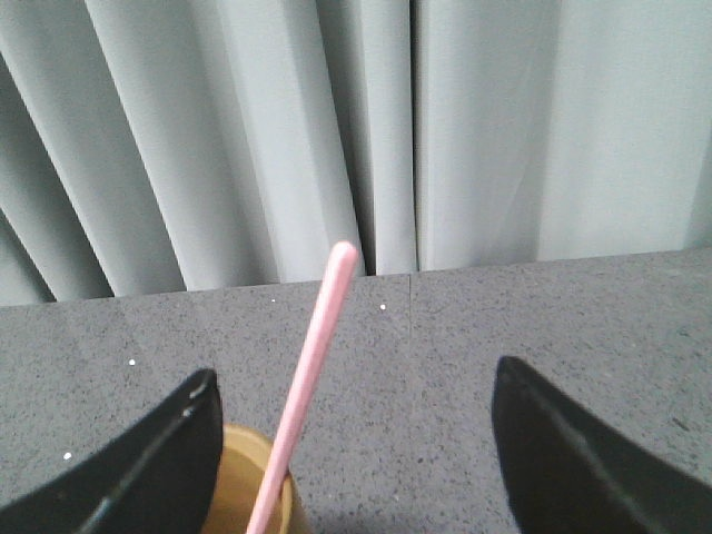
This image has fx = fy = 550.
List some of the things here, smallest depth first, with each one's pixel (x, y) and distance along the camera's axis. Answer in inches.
1. pink stick: [343, 258]; 6.8 in
2. white curtain: [148, 146]; 18.8 in

